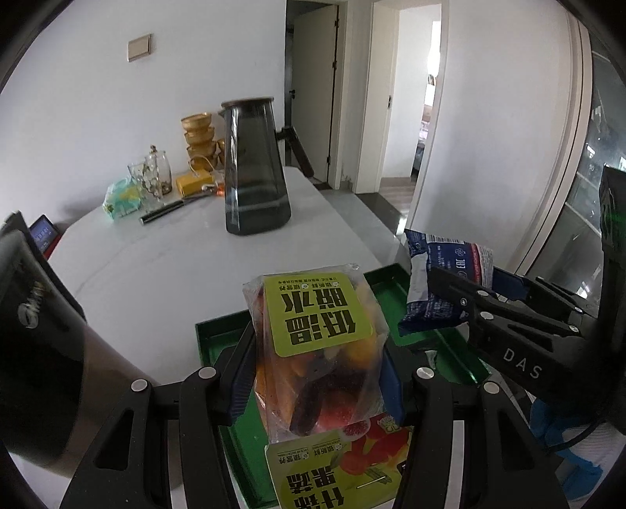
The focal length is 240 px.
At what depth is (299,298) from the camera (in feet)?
0.33

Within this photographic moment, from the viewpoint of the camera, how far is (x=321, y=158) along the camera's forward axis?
2.41 metres

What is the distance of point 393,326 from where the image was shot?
0.30 meters

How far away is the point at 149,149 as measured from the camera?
0.60 meters

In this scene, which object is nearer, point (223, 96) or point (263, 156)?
point (263, 156)

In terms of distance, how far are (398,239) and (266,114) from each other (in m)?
1.63

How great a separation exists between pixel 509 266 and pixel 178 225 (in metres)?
1.34

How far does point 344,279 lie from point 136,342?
0.32 metres

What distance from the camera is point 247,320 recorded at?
11.22 inches

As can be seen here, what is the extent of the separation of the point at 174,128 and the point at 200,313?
2.144 feet

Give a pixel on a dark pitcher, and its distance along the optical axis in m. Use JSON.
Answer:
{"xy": [254, 168], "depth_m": 0.379}

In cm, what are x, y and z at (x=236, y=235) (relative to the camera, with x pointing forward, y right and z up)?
(43.9, -14.7, 5.3)

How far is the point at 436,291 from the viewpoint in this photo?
5.60 inches

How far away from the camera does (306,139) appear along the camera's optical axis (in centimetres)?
244.3

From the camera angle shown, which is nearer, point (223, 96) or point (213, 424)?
point (213, 424)

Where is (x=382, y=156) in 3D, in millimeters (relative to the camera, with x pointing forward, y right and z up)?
(2139, 682, 1062)

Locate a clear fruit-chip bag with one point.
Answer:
[313, 345]

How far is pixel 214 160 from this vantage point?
0.64 meters

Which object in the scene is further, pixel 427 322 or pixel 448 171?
pixel 448 171

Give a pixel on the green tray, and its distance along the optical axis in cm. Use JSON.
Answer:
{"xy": [219, 333], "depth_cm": 27.8}
